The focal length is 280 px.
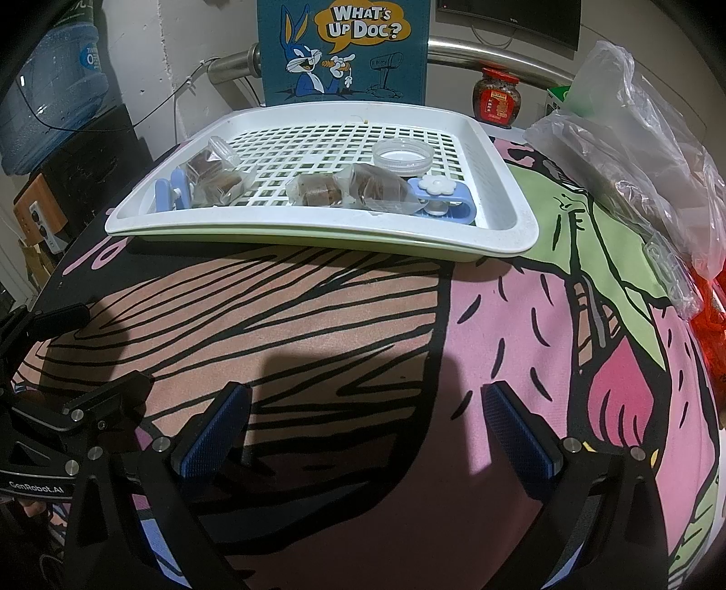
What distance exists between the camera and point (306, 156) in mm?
224

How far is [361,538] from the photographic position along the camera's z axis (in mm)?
76

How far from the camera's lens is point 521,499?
0.263 ft

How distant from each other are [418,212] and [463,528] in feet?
0.502

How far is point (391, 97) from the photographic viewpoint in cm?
33.1

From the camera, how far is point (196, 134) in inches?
14.57

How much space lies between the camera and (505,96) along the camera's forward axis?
0.308 metres

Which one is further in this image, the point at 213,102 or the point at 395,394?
the point at 213,102

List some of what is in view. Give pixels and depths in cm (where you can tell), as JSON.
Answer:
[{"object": "white slotted tray", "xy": [522, 218], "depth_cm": 13.0}, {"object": "white flower", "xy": [437, 184], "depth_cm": 14.4}, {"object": "shallow clear lid", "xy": [402, 157]}, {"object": "limp transparent plastic bag", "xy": [635, 136]}]

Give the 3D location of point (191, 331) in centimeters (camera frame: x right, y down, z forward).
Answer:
(-9.5, 1.5, 13.0)

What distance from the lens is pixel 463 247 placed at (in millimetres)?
119

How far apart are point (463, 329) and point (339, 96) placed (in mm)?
403

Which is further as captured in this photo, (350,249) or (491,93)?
(491,93)

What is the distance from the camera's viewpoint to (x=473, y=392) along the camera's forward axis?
11.1cm

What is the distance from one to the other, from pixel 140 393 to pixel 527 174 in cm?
36.6

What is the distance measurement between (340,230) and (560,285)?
13.9cm

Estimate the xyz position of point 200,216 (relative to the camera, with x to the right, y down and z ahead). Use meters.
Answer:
(-0.092, -0.049, 0.130)

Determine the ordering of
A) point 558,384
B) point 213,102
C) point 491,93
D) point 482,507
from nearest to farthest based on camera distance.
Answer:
1. point 482,507
2. point 558,384
3. point 491,93
4. point 213,102
